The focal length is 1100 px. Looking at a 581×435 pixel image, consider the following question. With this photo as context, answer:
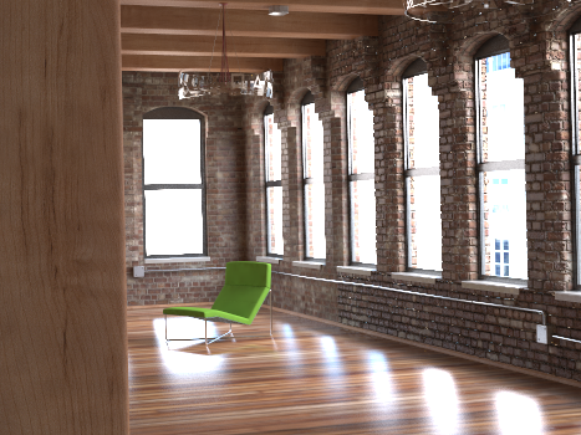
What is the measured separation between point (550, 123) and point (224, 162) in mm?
7830

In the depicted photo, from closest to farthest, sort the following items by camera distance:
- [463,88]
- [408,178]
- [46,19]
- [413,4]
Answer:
[46,19]
[413,4]
[463,88]
[408,178]

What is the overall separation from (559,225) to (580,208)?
0.21 meters

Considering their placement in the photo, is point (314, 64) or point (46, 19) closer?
point (46, 19)

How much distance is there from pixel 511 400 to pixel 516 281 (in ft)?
5.92

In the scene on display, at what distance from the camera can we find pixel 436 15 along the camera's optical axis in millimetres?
5589

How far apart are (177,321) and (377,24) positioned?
4.58 meters

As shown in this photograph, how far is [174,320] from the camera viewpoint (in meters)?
13.7

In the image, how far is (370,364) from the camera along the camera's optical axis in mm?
9579

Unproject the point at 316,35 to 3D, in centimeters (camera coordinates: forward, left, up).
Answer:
(1120, -27, 186)

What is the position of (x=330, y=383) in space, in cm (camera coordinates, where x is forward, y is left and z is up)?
(862, -31, -130)

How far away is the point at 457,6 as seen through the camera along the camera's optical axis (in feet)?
18.2

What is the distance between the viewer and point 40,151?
152 centimetres

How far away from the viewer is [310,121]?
13.9 m

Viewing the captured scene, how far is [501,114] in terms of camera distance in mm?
9559

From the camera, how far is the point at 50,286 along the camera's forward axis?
1.53 m

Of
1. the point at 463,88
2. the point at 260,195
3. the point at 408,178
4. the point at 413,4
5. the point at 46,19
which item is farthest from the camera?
the point at 260,195

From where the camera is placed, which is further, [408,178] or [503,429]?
[408,178]

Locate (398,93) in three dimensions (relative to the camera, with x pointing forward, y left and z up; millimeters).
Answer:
(11281, -1107, 1267)

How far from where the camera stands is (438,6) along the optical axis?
18.4 feet

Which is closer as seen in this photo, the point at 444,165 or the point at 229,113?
the point at 444,165

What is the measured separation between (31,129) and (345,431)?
5504 millimetres

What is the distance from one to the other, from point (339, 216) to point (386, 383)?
14.2ft
